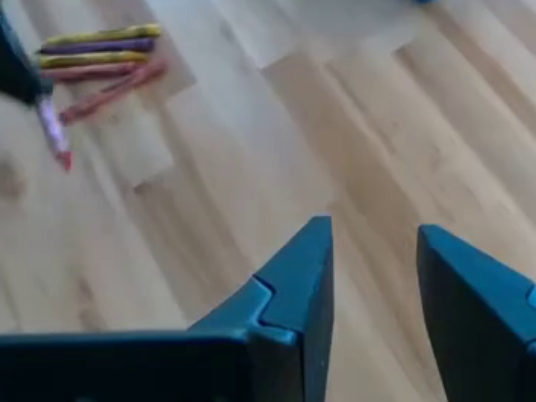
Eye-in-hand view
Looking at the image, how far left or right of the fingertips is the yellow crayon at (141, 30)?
16.9 cm left
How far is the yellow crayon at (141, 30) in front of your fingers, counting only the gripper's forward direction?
about 30.3 cm
